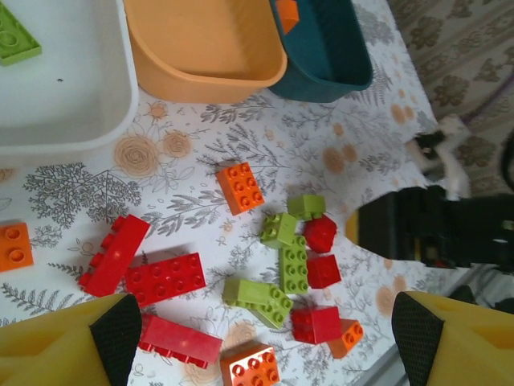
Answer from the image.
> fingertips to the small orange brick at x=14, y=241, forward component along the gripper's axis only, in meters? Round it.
0.11 meters
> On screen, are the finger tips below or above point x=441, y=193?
below
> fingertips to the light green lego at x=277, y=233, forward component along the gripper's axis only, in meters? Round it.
0.20 meters
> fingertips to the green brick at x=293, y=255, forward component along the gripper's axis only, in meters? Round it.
0.21 meters
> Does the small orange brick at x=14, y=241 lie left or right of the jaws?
left
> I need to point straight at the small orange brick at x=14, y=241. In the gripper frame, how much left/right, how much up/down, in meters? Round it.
left by 0.17 meters, then down by 0.05 meters
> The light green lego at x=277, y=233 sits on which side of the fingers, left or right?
right
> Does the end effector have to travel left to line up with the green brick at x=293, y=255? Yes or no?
no
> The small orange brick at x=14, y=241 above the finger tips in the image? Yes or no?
yes
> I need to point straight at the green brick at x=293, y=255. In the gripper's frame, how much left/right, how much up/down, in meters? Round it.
right by 0.03 meters, then down by 0.14 meters
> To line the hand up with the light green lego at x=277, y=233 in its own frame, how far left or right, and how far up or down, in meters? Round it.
right by 0.02 meters, then down by 0.10 meters
